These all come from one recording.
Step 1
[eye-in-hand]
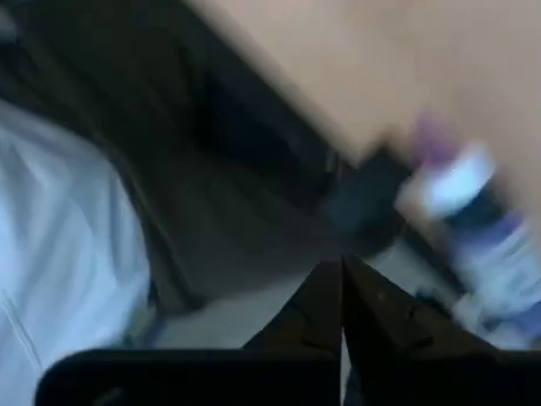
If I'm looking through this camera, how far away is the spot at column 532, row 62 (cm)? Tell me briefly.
Looks like 14.7 centimeters.

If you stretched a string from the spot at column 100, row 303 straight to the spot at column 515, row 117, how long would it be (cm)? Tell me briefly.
25.8 centimeters

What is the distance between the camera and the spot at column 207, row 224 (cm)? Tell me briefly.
25.5 centimeters or so.

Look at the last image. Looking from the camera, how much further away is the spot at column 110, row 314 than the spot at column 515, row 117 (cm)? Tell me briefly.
Around 10.0 centimeters deeper.

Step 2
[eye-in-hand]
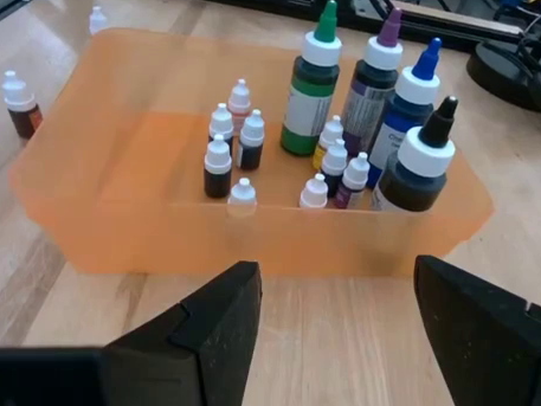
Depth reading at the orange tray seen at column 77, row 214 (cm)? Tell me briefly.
Somewhere near 18.5 centimeters.

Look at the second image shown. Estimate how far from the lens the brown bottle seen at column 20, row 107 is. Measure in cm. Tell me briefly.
About 28.2 centimeters from the camera.

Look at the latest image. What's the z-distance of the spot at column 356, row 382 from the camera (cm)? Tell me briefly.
It's about 19.8 centimeters away.

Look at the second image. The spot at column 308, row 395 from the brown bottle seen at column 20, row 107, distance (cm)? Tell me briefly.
It's about 27.0 centimeters.

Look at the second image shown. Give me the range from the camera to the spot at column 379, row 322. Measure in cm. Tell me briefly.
Looks like 22.4 centimeters.

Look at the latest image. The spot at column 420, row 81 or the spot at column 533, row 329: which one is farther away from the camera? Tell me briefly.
The spot at column 420, row 81, I'd say.

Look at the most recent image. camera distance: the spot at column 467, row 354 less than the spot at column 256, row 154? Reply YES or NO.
YES

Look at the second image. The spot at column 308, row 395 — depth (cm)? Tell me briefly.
19.1 centimeters or so.

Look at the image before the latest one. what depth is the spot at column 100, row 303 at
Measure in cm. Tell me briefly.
25.5 centimeters.

